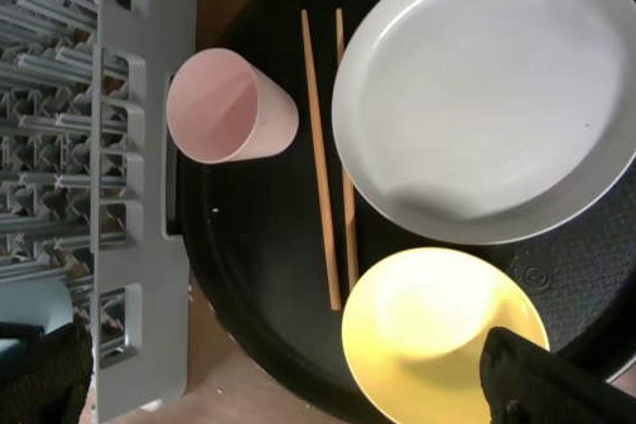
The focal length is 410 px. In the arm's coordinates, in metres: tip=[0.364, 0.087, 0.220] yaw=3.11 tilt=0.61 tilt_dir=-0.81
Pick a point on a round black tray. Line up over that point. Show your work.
Round black tray: pixel (600, 271)
Spot straight below the gripper: (413, 251)
Offset right in the picture ~ 0.103 m
Offset up in the picture ~ -0.012 m
Picture right, in the arm's axes = (cos(yaw), sin(yaw)) = (cos(3.11), sin(3.11)) = (-1.000, 0.032)
Picture up, in the arm's axes = (-sin(yaw), cos(yaw)) = (-0.032, -1.000)
Move = offset right * picture right + offset up * picture up = 0.103 * (-1.000, 0.032) + (-0.012) * (-0.032, -1.000) = (-0.103, 0.015) m
Goal = tip + move = (0.364, 0.087) + (-0.103, 0.015) = (0.261, 0.102) m
Length of the move = sqrt((-0.103)**2 + 0.015**2) = 0.104 m
Lined up already (within 0.02 m)? 0.104 >= 0.02, so no
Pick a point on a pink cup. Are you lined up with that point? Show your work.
Pink cup: pixel (232, 115)
Spot straight below the gripper: (413, 251)
Offset right in the picture ~ -0.126 m
Offset up in the picture ~ 0.091 m
Picture right, in the arm's axes = (cos(yaw), sin(yaw)) = (cos(3.11), sin(3.11)) = (-1.000, 0.032)
Picture up, in the arm's axes = (-sin(yaw), cos(yaw)) = (-0.032, -1.000)
Move = offset right * picture right + offset up * picture up = -0.126 * (-1.000, 0.032) + 0.091 * (-0.032, -1.000) = (0.123, -0.095) m
Goal = tip + move = (0.364, 0.087) + (0.123, -0.095) = (0.487, -0.008) m
Length of the move = sqrt(0.123**2 + (-0.095)**2) = 0.155 m
Lined up (within 0.02 m)? 0.155 >= 0.02, so no
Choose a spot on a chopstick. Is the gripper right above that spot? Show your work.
Chopstick: pixel (333, 287)
Spot straight below the gripper: (413, 251)
Offset right in the picture ~ -0.068 m
Offset up in the picture ~ -0.039 m
Picture right, in the arm's axes = (cos(yaw), sin(yaw)) = (cos(3.11), sin(3.11)) = (-1.000, 0.032)
Picture up, in the arm's axes = (-sin(yaw), cos(yaw)) = (-0.032, -1.000)
Move = offset right * picture right + offset up * picture up = -0.068 * (-1.000, 0.032) + (-0.039) * (-0.032, -1.000) = (0.069, 0.037) m
Goal = tip + move = (0.364, 0.087) + (0.069, 0.037) = (0.433, 0.124) m
Length of the move = sqrt(0.069**2 + 0.037**2) = 0.078 m
Lined up (within 0.02 m)? 0.078 >= 0.02, so no
